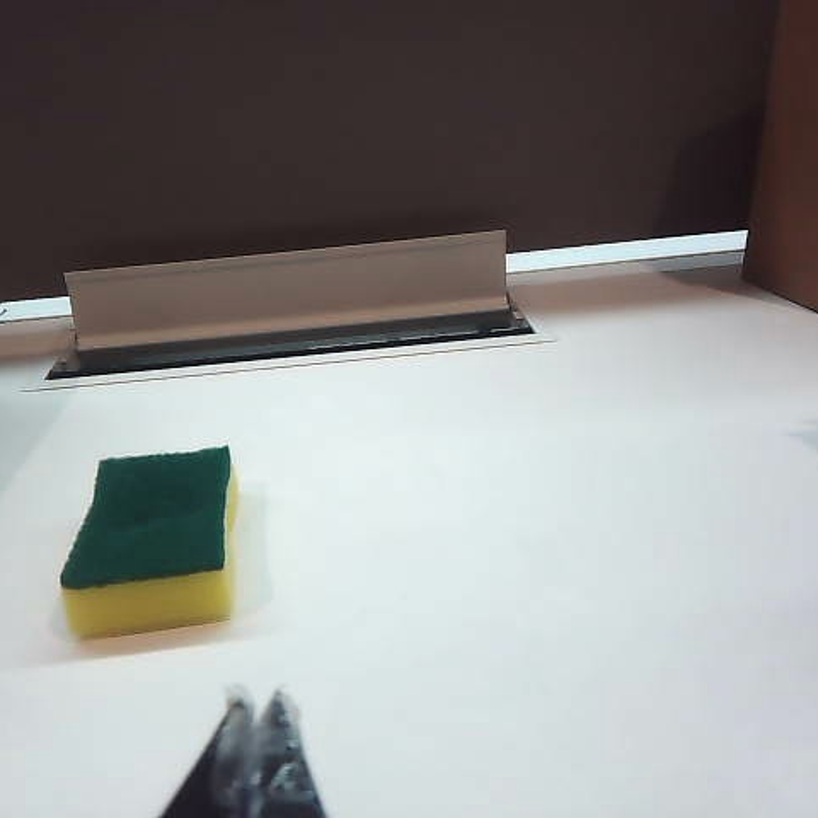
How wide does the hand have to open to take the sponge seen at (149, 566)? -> 7.0cm
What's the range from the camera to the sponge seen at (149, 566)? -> 33.2cm
